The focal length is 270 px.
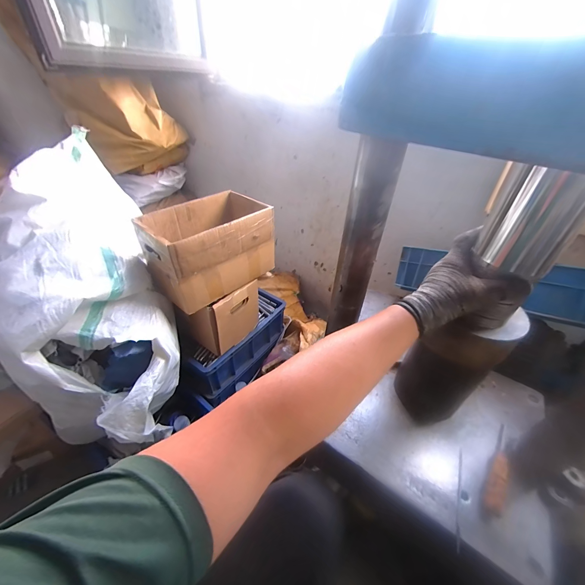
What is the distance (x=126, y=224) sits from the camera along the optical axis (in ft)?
3.22

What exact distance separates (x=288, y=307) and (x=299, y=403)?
0.98 meters

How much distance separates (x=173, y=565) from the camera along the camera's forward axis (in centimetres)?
17.9

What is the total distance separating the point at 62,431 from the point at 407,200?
119.2cm

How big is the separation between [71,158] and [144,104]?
1.593 ft

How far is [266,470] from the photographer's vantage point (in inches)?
9.60

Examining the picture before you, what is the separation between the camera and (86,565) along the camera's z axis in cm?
15.2

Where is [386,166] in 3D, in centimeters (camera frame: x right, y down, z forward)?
(12.8, -17.1, 36.2)

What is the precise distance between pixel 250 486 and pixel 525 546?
1.600ft

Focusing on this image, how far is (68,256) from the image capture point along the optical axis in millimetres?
614

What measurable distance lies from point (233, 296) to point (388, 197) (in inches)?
19.88

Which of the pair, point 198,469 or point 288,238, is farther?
point 288,238

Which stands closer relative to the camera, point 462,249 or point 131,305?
point 462,249

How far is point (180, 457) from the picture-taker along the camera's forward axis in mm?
217

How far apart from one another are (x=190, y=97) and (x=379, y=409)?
1429 millimetres

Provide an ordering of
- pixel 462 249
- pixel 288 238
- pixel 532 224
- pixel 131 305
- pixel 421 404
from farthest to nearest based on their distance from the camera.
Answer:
pixel 288 238 → pixel 131 305 → pixel 421 404 → pixel 462 249 → pixel 532 224

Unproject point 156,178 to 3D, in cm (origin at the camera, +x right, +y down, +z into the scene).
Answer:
(-67.1, -56.1, 131.4)

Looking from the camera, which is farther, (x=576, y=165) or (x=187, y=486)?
(x=576, y=165)

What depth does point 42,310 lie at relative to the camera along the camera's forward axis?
1.684 feet

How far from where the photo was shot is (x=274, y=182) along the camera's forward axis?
1186 mm

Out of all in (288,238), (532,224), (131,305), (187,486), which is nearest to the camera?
(187,486)

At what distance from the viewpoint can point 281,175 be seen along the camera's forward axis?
45.39 inches

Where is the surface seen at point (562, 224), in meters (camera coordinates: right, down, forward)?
(0.310, -0.079, 0.306)
